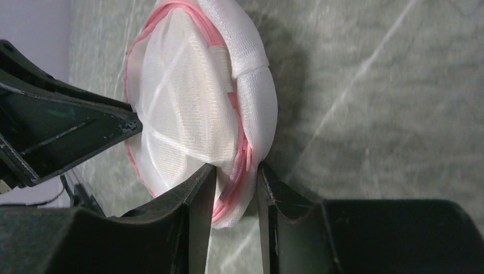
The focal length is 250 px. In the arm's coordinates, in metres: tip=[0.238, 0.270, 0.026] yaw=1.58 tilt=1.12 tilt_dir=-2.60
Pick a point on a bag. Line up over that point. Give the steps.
Bag: pixel (200, 91)
Where the gripper would land: (254, 165)
Gap right in the picture ≈ 0.004 m
Gap up in the picture ≈ 0.041 m
Picture right, in the arm's axes = (cos(yaw), sin(yaw)) = (cos(1.58), sin(1.58)) = (-0.009, 1.000)
Picture up, in the arm's axes = (-sin(yaw), cos(yaw)) = (-1.000, -0.009)
Move = gap right * picture right + gap up * picture up = 0.004 * (-0.009, 1.000) + 0.041 * (-1.000, -0.009) = (-0.041, 0.004) m
Goal = tip + move = (0.238, 0.270) + (-0.041, 0.004) = (0.197, 0.274) m
Distance to move = sqrt((-0.041)^2 + 0.004^2) = 0.041 m
Lined up already (within 0.02 m)? 0.041 >= 0.02, so no
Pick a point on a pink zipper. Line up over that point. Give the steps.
Pink zipper: pixel (227, 200)
Where the gripper would land: (254, 165)
Gap right in the picture ≈ 0.004 m
Gap up in the picture ≈ -0.017 m
Picture right, in the arm's axes = (cos(yaw), sin(yaw)) = (cos(1.58), sin(1.58)) = (-0.009, 1.000)
Picture up, in the arm's axes = (-sin(yaw), cos(yaw)) = (-1.000, -0.009)
Move = gap right * picture right + gap up * picture up = 0.004 * (-0.009, 1.000) + (-0.017) * (-1.000, -0.009) = (0.017, 0.004) m
Goal = tip + move = (0.238, 0.270) + (0.017, 0.004) = (0.255, 0.274) m
Distance to move = sqrt(0.017^2 + 0.004^2) = 0.017 m
Lined up already (within 0.02 m)? 0.017 < 0.02, so yes
